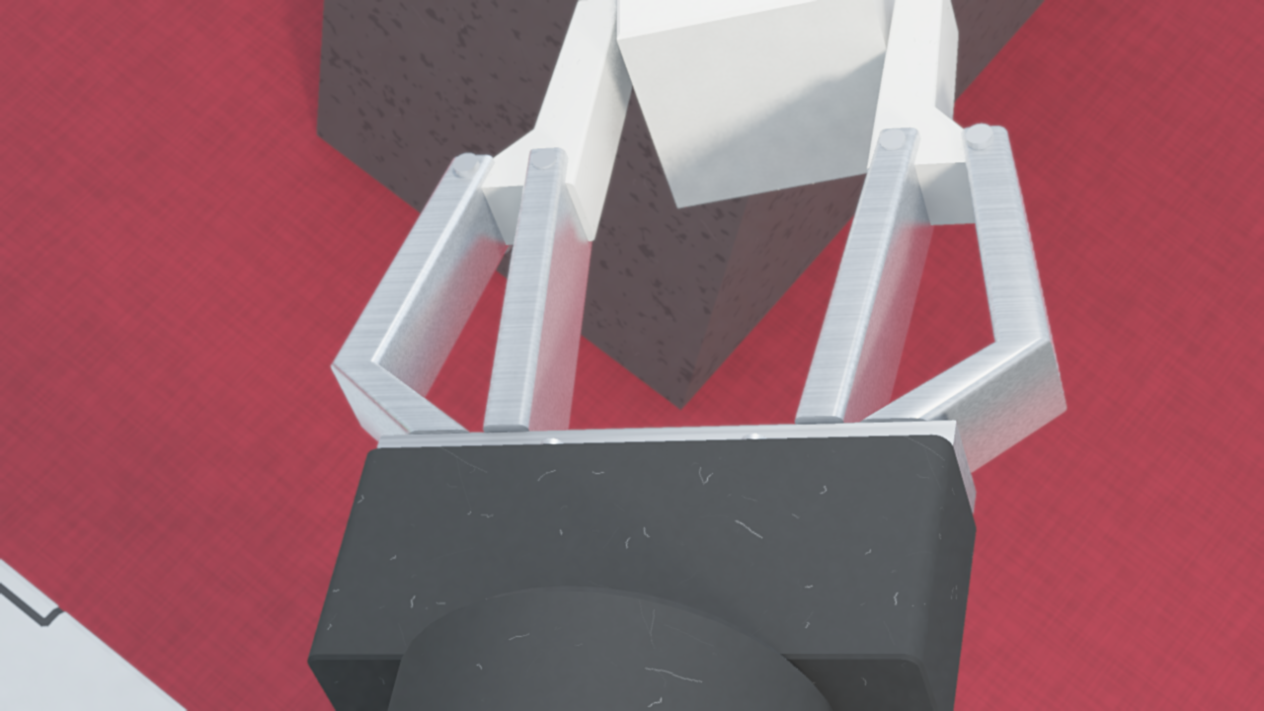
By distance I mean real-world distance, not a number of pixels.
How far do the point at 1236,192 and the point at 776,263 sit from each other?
343mm

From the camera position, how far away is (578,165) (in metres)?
0.526

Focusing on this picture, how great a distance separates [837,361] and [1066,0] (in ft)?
4.824

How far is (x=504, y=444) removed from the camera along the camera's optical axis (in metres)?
0.479

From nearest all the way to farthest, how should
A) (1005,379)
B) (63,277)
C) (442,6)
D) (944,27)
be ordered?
(1005,379)
(944,27)
(442,6)
(63,277)

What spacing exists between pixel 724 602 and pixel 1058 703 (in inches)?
49.96

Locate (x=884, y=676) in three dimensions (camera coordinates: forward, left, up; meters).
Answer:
(0.436, -0.037, -0.047)

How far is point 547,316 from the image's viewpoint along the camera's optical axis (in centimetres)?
50.3

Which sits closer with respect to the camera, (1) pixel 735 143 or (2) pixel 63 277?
(1) pixel 735 143

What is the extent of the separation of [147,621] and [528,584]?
121.2 cm

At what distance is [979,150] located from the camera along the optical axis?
1.637 ft

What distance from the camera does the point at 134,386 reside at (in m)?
1.701

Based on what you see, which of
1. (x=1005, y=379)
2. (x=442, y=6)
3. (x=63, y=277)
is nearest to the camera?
(x=1005, y=379)

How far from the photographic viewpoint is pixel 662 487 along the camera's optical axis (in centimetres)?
46.4

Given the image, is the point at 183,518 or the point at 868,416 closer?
the point at 868,416

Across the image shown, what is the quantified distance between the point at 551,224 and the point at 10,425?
1.218m

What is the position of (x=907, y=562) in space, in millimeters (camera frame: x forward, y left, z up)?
(442, -41, -31)

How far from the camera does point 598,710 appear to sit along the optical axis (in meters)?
0.414

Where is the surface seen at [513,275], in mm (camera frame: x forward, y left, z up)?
(507, 20, 14)

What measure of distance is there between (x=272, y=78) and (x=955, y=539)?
1390 millimetres

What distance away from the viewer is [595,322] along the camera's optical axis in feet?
5.655

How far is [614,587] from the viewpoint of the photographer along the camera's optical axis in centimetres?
45.3
